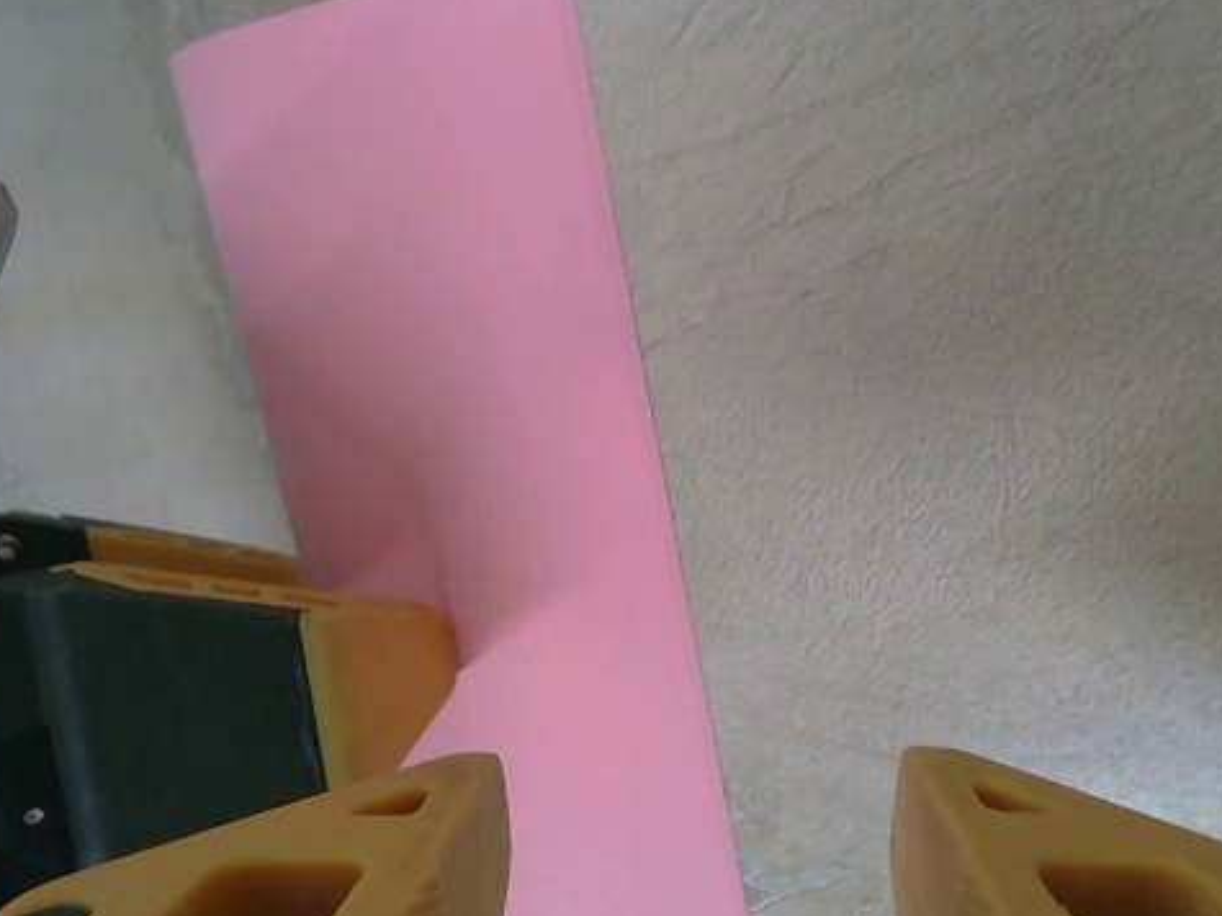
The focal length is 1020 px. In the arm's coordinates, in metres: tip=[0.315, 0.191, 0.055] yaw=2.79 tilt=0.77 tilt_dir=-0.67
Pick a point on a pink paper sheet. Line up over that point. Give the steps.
Pink paper sheet: pixel (397, 140)
Going straight down, the gripper lands at: (946, 641)
Gap right in the picture ≈ -0.112 m
Gap up in the picture ≈ 0.062 m
Picture right, in the arm's axes = (cos(yaw), sin(yaw)) = (cos(2.79), sin(2.79)) = (-0.939, 0.344)
Picture up, in the arm's axes = (-sin(yaw), cos(yaw)) = (-0.344, -0.939)
Move = gap right × picture right + gap up × picture up = -0.112 × (-0.939, 0.344) + 0.062 × (-0.344, -0.939) = (0.084, -0.097) m
Goal = tip + move = (0.315, 0.191) + (0.084, -0.097) = (0.399, 0.094) m
Distance to move = √(0.084² + (-0.097)²) = 0.128 m
Lined up before moving (within 0.02 m)? 0.128 ≥ 0.02, so no
